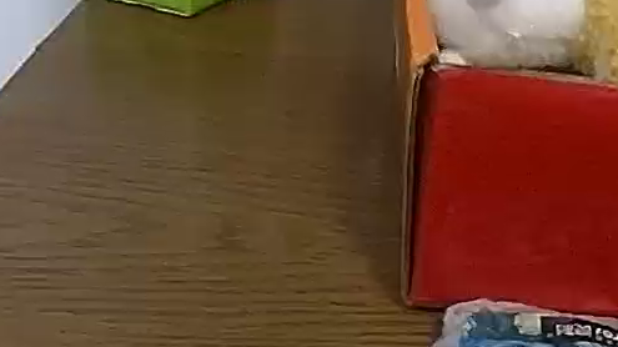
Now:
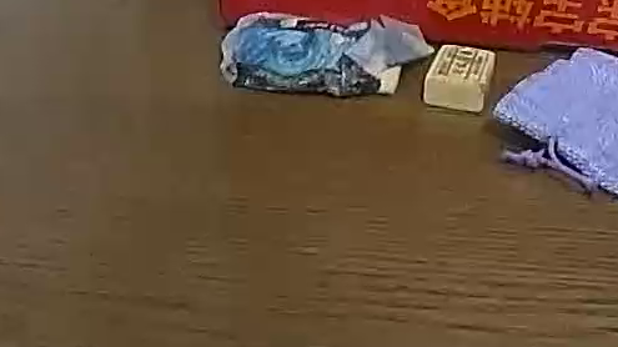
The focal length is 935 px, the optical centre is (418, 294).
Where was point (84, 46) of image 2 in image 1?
[192, 340]
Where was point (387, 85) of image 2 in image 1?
out of view
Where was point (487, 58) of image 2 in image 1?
out of view
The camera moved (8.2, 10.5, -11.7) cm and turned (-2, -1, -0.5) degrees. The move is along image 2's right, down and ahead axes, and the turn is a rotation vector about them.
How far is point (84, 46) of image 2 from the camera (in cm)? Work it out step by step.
In image 1: (192, 340)
Lens distortion: too large to triangulate
Estimated depth ≈ 35.7 cm
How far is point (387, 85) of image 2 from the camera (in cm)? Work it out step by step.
In image 1: out of view, so can't triangulate
Estimated depth ≈ 33.6 cm
